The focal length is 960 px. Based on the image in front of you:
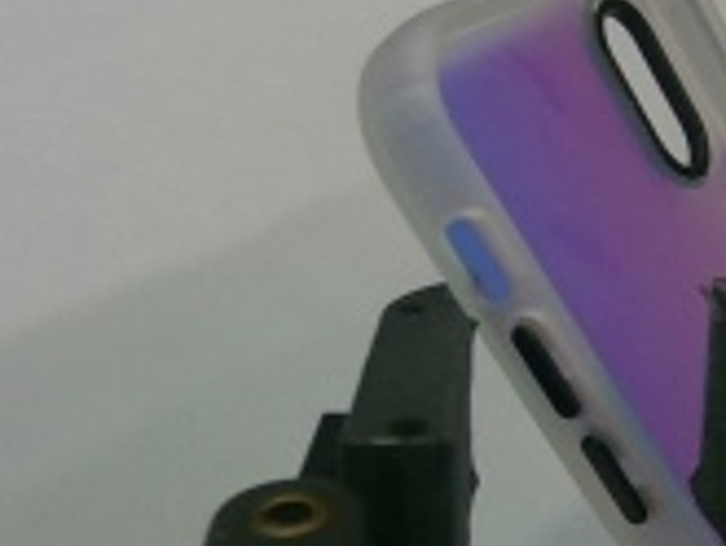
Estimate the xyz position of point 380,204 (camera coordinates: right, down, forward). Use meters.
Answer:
(0.006, -0.020, 0.281)

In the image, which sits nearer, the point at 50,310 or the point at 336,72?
the point at 50,310

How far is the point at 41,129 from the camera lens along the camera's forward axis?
27.6 cm

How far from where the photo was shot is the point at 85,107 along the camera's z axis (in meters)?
0.29

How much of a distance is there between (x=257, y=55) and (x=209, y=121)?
0.04m

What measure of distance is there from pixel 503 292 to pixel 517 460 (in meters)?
0.13

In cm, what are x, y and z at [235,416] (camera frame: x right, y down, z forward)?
(-2.8, 3.2, 22.1)

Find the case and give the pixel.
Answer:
(583, 182)

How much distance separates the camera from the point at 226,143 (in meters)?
0.29

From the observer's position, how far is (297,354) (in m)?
0.24

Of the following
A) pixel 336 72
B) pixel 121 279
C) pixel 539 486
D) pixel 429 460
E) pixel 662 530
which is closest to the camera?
pixel 429 460

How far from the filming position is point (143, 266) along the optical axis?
9.76 inches

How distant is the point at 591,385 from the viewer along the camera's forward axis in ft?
0.36

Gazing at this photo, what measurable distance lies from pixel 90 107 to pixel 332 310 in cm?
9.6

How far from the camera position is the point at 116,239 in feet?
0.83

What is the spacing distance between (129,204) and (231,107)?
53 millimetres

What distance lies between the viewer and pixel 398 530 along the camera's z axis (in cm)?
7.8

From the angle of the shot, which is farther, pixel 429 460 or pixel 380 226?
pixel 380 226
